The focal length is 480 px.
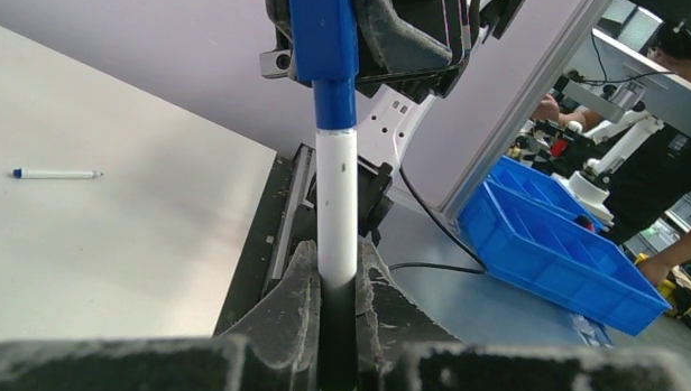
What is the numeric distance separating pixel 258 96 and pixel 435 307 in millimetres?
452

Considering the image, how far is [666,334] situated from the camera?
3.57 meters

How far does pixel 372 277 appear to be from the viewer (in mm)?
109

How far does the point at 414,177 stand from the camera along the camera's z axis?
89.1 cm

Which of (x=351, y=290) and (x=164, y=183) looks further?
(x=164, y=183)

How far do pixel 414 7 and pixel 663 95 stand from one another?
0.95 metres

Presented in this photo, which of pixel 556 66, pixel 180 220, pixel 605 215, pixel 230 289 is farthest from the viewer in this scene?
pixel 605 215

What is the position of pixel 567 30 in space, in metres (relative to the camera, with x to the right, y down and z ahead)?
(0.356, -0.265, 0.769)

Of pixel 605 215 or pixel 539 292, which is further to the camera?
pixel 605 215

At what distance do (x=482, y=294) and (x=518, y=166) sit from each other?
517 mm

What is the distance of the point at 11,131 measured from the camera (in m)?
0.53

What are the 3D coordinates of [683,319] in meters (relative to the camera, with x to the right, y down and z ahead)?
(2.857, 1.051, 4.033)

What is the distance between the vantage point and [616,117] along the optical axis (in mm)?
937

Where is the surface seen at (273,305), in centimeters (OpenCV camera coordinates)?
(-1.4, 2.1, 9.3)

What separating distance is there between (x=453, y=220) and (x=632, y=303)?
0.32 m

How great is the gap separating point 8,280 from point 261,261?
0.797 feet

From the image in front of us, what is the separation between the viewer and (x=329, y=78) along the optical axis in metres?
0.10

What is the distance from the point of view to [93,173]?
1.741 feet

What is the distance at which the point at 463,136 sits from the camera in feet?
2.80

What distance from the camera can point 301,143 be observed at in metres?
0.85

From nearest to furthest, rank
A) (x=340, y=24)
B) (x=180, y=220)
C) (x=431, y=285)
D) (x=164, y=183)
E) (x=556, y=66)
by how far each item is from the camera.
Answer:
(x=340, y=24), (x=180, y=220), (x=164, y=183), (x=431, y=285), (x=556, y=66)

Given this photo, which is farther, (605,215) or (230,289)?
(605,215)

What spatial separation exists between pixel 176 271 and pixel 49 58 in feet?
1.46
